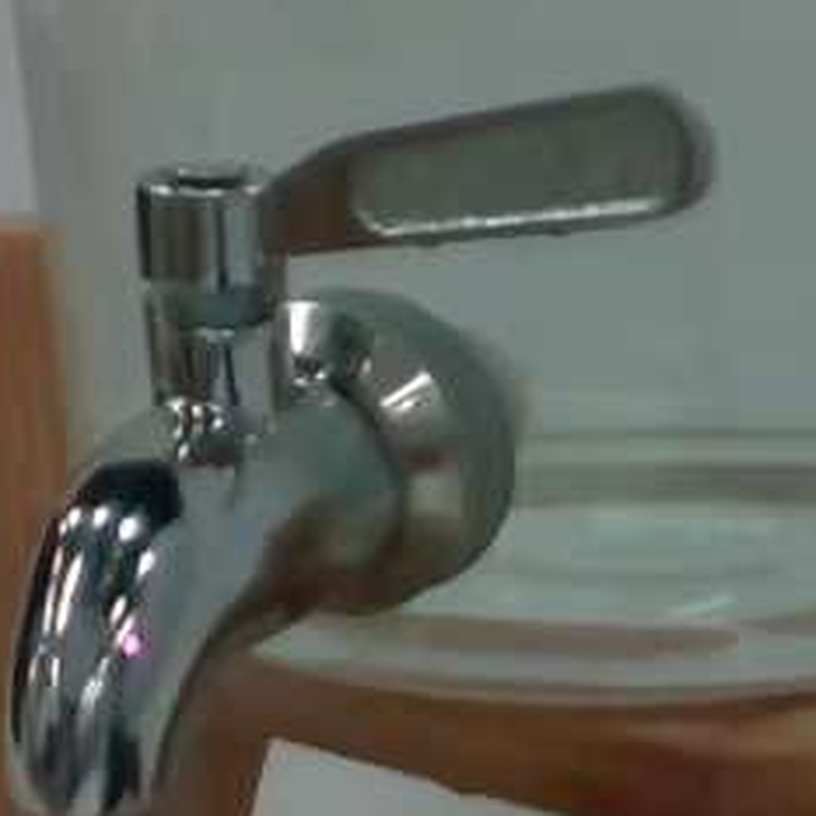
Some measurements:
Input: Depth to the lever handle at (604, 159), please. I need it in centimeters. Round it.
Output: 17 cm
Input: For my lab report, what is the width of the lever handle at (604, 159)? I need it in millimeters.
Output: 10 mm
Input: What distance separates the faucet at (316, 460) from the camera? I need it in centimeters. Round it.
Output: 20 cm
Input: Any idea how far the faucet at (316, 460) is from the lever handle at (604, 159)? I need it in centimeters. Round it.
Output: 5 cm
